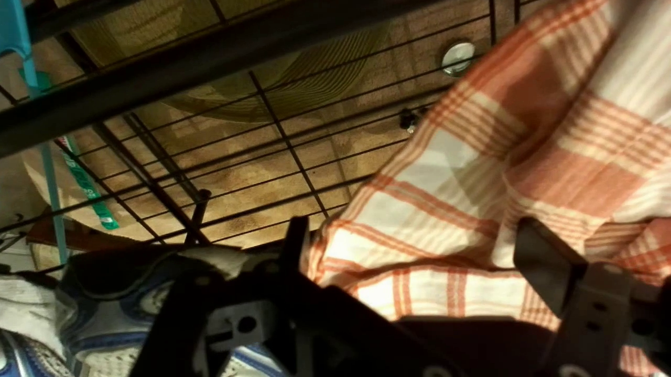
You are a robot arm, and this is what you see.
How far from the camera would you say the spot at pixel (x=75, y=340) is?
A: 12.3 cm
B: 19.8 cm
A
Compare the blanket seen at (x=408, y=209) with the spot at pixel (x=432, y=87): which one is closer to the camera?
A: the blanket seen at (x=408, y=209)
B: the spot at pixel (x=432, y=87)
A
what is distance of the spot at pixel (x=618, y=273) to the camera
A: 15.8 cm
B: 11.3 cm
B
